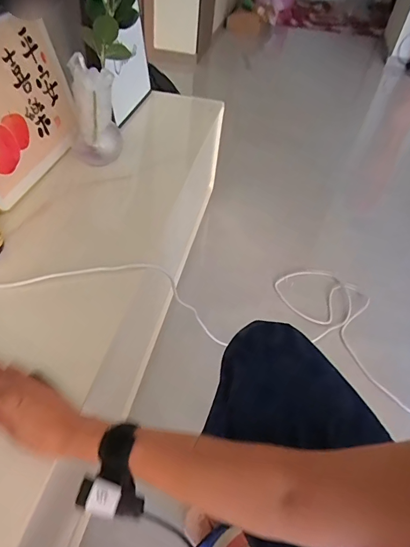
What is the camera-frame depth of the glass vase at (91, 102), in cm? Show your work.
Edge pixels: (80, 52), (91, 165)
Real size across the line of sight ~ 25.3 cm
Apparent size = sqrt((91 - 80)**2 + (165 - 52)**2) = 114 px
Focal length ~ 390 px
Depth = focal length * real size / apparent size = 390 * 25.3 / 114 = 86.6 cm
